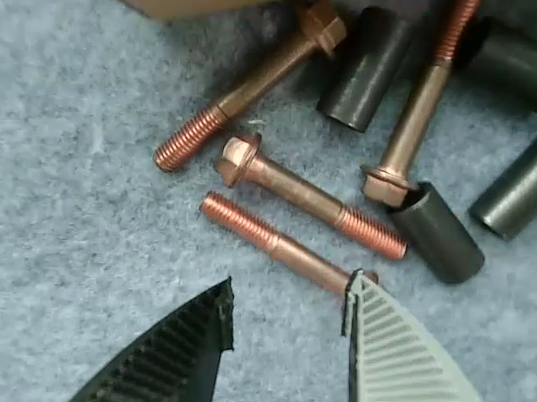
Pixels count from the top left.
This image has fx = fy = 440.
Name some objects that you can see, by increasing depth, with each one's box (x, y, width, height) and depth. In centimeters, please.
- copper flange bolt: [154, 0, 192, 172]; 13.2 cm
- dark metal cylinder: [318, 7, 96, 125]; 13.4 cm
- copper flange bolt: [215, 134, 192, 125]; 14.4 cm
- dark metal cylinder: [389, 182, 96, 102]; 14.7 cm
- copper flange bolt: [200, 192, 150, 103]; 15.7 cm

